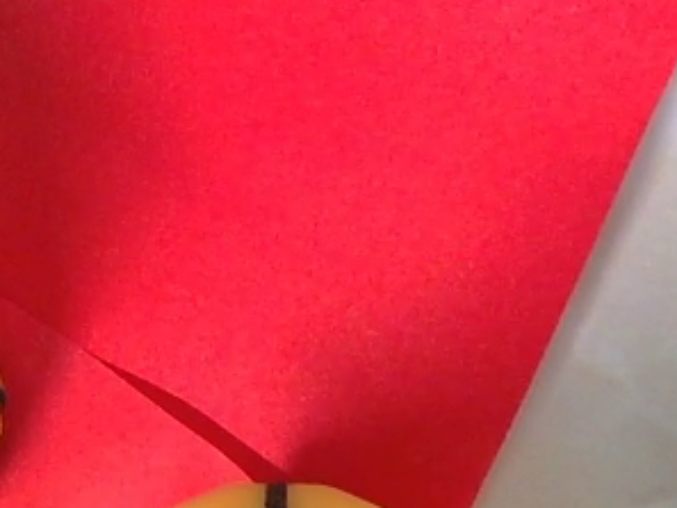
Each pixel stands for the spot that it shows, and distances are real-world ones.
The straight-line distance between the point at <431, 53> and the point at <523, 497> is 5 centimeters.
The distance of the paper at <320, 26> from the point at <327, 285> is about 3 centimeters.
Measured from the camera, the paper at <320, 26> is 9 centimeters away.
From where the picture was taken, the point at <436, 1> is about 9 centimeters away.
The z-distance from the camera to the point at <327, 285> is 10 centimeters.
